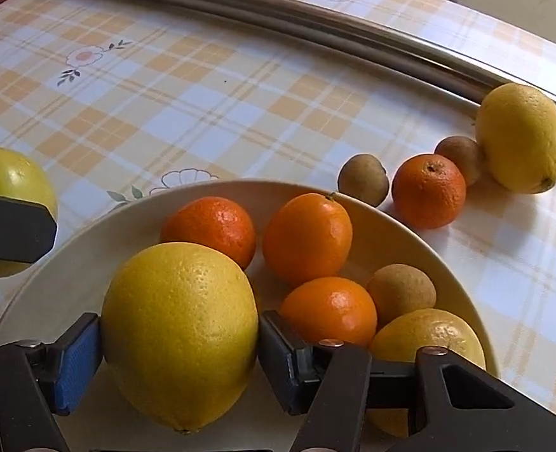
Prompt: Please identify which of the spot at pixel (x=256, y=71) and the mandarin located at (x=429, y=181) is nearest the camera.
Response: The closer one is the mandarin located at (x=429, y=181).

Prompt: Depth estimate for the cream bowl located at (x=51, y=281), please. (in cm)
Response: About 18.4 centimetres.

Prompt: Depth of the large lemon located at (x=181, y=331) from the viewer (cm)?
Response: Somewhere near 11.2 centimetres.

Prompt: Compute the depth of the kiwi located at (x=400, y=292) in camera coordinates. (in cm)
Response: Approximately 18.1 centimetres.

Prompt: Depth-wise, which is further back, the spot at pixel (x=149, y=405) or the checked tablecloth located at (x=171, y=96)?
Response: It's the checked tablecloth located at (x=171, y=96).

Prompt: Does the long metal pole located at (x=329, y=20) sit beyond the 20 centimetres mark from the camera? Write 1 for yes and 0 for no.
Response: 1

